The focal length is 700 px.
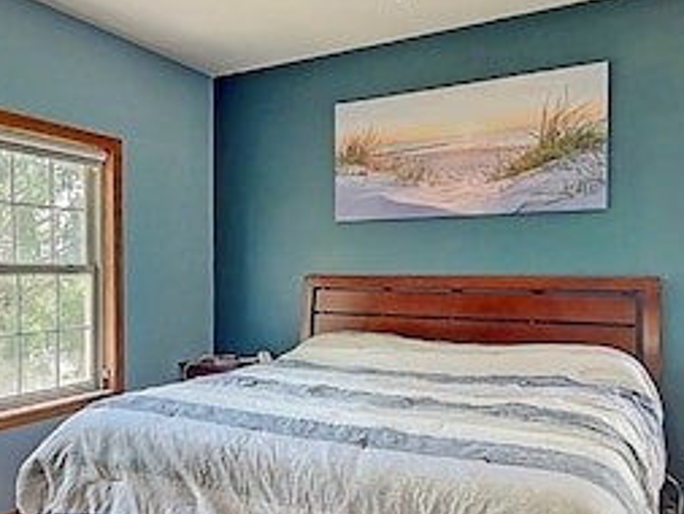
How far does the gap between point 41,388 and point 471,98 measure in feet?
9.34

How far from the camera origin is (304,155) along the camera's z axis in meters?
4.57

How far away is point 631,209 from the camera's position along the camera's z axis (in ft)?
12.1

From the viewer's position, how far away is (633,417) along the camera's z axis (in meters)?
2.57

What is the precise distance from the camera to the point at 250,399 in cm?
251

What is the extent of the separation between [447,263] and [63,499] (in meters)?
2.53

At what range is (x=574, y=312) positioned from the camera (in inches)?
147

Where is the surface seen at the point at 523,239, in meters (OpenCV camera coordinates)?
(0.95, -0.08, 3.92)

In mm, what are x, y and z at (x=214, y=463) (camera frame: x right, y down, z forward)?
(-392, 626, 2045)

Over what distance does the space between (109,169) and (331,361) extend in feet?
5.55

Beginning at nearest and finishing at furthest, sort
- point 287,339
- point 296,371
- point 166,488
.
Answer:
point 166,488
point 296,371
point 287,339

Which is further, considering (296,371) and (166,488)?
(296,371)

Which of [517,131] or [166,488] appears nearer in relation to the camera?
[166,488]

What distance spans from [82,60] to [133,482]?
2.50 meters

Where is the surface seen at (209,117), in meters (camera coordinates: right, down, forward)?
(-0.95, -0.96, 4.82)

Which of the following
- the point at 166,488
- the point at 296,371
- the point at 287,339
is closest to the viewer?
the point at 166,488

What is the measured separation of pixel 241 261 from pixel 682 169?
264cm

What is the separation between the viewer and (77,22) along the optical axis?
3.69m

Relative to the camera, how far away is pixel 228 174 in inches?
190

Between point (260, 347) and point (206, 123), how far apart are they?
5.22 ft

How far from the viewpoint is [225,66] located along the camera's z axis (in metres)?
4.65

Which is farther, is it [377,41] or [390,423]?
[377,41]

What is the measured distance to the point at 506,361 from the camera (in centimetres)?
330
